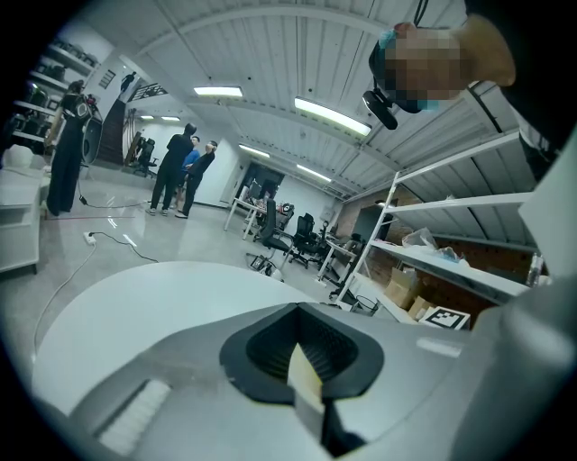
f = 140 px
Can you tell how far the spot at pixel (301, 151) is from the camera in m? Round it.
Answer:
3.7
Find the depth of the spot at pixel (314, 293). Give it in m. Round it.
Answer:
1.9
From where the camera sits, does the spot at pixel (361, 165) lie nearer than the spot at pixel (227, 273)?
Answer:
No.
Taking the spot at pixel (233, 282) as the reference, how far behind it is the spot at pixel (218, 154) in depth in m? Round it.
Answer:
3.4
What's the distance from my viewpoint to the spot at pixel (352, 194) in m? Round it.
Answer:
4.2
